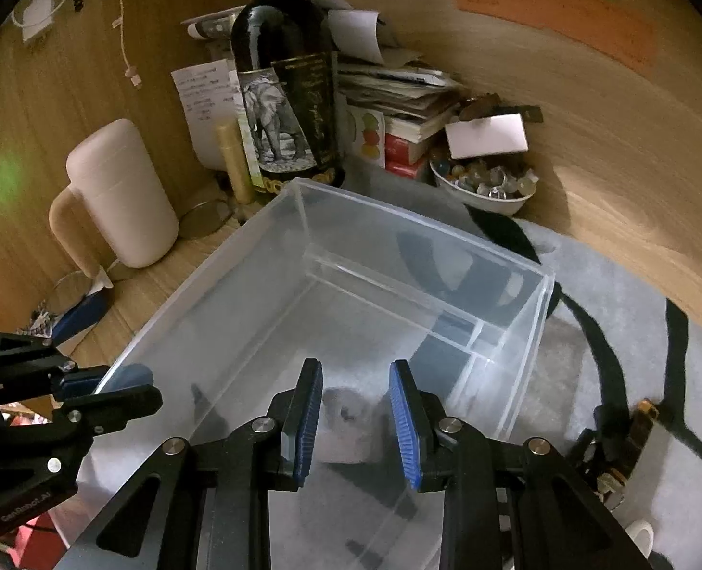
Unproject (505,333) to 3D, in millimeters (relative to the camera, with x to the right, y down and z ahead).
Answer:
(96, 29, 165)

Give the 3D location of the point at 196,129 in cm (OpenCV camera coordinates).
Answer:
(-18.7, -19.1, 29.0)

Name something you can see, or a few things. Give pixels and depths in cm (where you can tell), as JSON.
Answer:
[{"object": "clear plastic bin", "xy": [412, 219]}, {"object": "white travel adapter", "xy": [351, 421], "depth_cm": 15.9}]

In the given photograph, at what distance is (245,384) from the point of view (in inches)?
6.97

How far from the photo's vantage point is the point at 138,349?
0.372ft

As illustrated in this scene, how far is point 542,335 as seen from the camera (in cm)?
18.3

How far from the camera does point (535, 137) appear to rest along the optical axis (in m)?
0.241

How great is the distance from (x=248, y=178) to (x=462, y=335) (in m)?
0.266

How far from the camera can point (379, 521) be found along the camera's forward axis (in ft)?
0.399

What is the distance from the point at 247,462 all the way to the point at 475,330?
161 mm

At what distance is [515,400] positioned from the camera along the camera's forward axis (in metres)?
0.096

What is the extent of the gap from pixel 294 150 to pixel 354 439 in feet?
0.657

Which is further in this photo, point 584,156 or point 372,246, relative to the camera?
point 584,156

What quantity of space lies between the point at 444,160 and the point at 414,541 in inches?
11.56

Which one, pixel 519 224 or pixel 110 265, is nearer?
pixel 519 224

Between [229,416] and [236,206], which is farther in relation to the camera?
[236,206]

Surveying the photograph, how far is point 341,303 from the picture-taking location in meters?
0.211

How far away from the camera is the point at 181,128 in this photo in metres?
0.282
